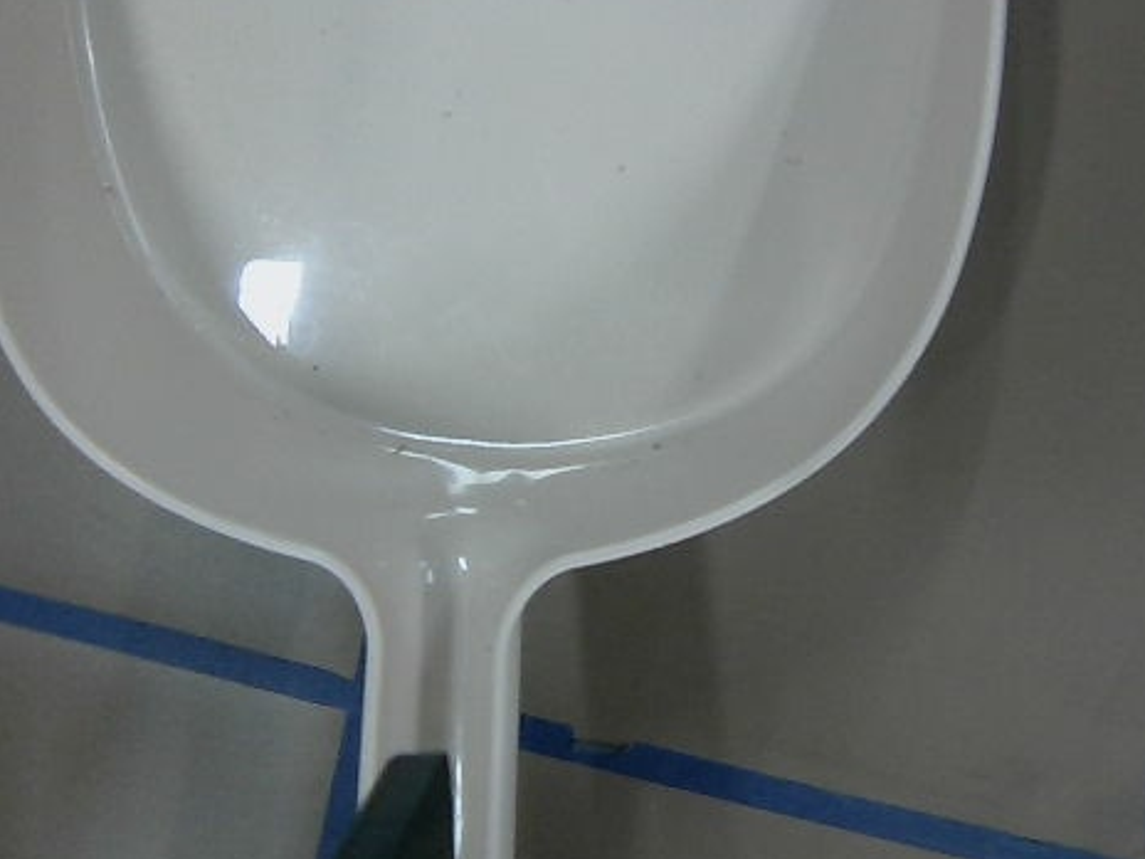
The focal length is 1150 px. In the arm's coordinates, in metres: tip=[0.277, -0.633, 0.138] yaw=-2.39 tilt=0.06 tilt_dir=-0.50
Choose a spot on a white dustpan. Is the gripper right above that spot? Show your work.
White dustpan: pixel (465, 206)
Where the gripper would land: (774, 563)
Offset right in the picture ≈ -0.075 m
Offset up in the picture ≈ 0.094 m
Picture right, in the arm's axes = (cos(yaw), sin(yaw)) = (cos(-2.39), sin(-2.39)) = (-0.731, -0.683)
Picture up, in the arm's axes = (-sin(yaw), cos(yaw)) = (0.683, -0.731)
Move = offset right × picture right + offset up × picture up = -0.075 × (-0.731, -0.683) + 0.094 × (0.683, -0.731) = (0.119, -0.017) m
New position = tip + move = (0.277, -0.633) + (0.119, -0.017) = (0.396, -0.650) m
Length of the move = √(0.119² + (-0.017)²) = 0.120 m
Lined up (within 0.02 m)? 0.120 ≥ 0.02, so no
